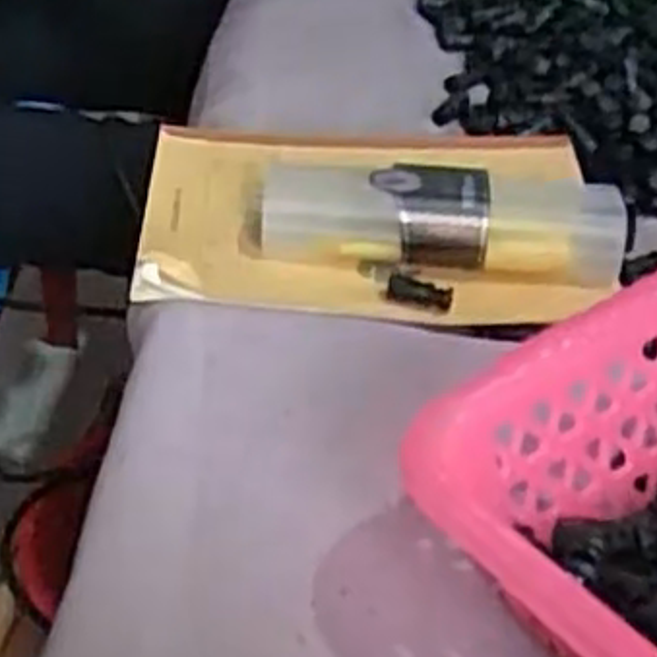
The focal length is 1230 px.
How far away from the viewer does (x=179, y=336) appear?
0.482m

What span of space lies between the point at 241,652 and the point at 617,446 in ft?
0.434

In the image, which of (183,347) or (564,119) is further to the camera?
(564,119)

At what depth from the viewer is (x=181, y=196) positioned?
1.958ft

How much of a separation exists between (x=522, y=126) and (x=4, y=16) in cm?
35.9

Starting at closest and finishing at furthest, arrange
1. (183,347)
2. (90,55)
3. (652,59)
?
(183,347), (652,59), (90,55)

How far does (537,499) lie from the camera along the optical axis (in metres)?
0.386

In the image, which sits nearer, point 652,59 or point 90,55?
point 652,59

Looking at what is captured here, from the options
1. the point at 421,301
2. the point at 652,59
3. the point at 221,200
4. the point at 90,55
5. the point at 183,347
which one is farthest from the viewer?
the point at 90,55

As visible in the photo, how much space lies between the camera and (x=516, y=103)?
2.172 ft

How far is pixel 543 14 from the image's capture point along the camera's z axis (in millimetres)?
734

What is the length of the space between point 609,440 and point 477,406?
0.051 meters

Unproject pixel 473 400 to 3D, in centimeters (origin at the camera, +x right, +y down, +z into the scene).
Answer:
(4.3, 2.1, 37.1)

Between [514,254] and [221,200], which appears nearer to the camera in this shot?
[514,254]

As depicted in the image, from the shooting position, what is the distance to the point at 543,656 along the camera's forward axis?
380 millimetres

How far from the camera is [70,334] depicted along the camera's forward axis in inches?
52.10

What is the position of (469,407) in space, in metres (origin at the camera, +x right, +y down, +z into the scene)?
(0.041, 0.023, 0.371)

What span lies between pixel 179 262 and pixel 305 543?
16.1 centimetres

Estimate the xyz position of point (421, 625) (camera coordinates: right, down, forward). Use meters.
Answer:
(0.028, 0.089, 0.386)

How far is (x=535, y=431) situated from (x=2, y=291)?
0.517m

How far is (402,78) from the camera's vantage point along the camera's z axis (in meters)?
0.710

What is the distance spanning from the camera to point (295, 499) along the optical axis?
422 millimetres

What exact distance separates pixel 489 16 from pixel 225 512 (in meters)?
0.427
